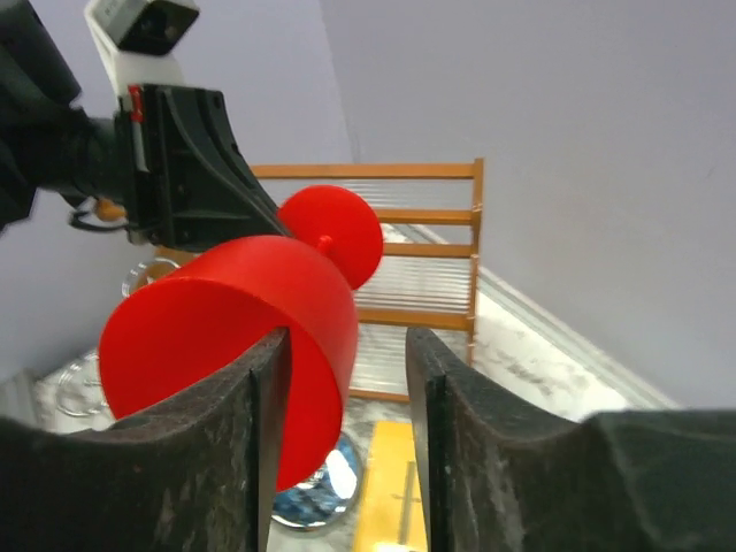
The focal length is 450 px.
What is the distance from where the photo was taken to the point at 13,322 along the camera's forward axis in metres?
0.744

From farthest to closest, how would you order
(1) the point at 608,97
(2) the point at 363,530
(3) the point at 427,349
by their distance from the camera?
(2) the point at 363,530 → (1) the point at 608,97 → (3) the point at 427,349

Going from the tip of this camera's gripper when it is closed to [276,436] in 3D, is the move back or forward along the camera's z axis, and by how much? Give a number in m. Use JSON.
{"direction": "back", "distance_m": 0.028}

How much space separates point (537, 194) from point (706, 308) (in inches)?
9.61

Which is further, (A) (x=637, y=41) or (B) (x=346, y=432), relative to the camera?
(B) (x=346, y=432)

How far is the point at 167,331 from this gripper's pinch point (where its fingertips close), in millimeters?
62

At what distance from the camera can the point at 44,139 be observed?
297mm

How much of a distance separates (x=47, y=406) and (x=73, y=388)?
46 mm

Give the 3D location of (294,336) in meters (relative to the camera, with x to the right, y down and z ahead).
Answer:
(-0.025, 0.019, 0.149)

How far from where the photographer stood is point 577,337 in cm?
70.4

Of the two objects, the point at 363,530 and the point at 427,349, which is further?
the point at 363,530

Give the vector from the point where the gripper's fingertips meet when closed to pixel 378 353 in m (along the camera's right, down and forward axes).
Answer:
(0.021, 0.103, 0.580)

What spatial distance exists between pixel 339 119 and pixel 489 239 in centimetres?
40.8

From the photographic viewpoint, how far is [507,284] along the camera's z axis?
0.791 meters

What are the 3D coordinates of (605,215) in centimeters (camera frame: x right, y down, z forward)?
(29.1, -7.7, 55.6)

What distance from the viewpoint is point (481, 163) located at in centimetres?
52.1

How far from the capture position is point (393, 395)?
2.145 ft

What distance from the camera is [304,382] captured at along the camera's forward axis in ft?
0.502

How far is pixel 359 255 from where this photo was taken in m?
0.292

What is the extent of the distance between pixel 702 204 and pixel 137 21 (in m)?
0.513

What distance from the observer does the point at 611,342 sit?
0.662 meters

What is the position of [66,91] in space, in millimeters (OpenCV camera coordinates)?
(-192, -118, 283)

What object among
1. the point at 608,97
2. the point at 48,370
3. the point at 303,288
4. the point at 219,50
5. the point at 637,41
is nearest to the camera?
the point at 303,288

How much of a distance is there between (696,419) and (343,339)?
13.4cm

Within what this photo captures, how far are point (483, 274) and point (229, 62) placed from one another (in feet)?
1.850

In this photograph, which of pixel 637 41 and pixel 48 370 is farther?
pixel 48 370

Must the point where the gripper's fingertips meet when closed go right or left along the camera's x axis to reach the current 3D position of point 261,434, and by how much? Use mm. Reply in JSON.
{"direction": "left", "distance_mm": 18}
